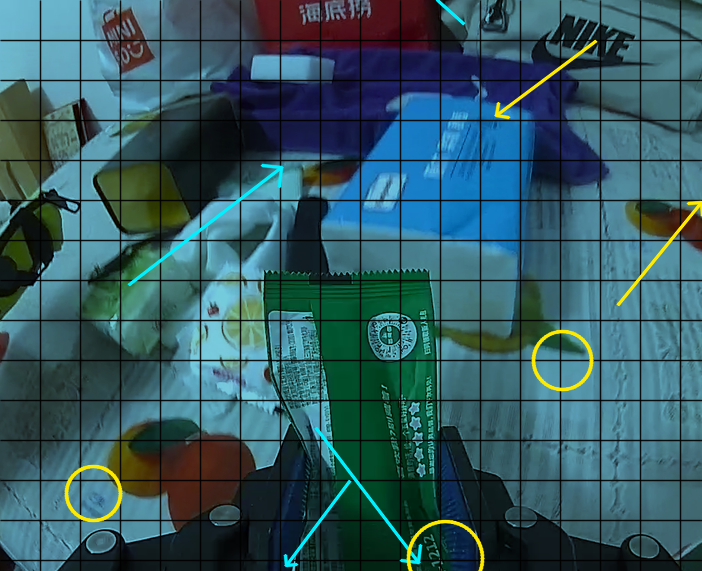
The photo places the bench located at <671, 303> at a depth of 189 mm.
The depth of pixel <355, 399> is 110 mm.
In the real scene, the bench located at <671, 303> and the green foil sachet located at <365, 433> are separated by 201 mm, point to point.
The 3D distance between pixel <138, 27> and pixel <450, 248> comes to 536 mm.
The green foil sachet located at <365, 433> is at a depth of 106 mm.
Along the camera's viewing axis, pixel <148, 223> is 302 mm out.
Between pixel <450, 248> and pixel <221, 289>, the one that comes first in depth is pixel <450, 248>.
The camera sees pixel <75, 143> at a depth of 797 mm.
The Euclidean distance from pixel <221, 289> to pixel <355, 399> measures 122 mm.
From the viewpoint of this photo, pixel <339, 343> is 115 mm away.
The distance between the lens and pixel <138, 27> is 429 mm.
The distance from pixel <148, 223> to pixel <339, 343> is 253 mm.
